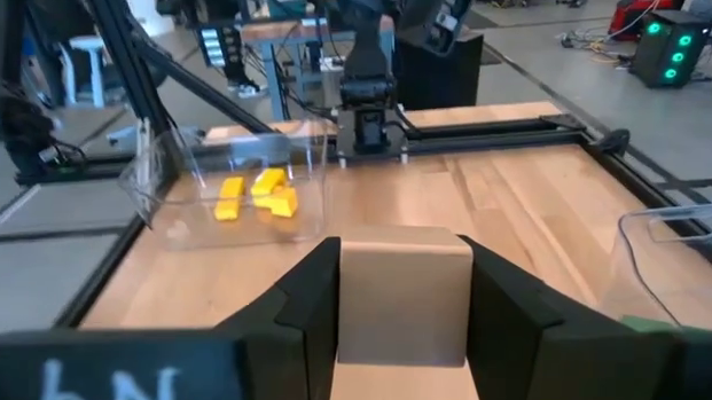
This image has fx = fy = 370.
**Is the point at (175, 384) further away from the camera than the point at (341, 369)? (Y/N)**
N

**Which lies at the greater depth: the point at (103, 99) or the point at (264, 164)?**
the point at (103, 99)

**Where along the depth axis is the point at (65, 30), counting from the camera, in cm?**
approximately 185.5cm

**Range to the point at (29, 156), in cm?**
approximately 61.7cm

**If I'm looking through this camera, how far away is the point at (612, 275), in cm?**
approximately 40.5cm

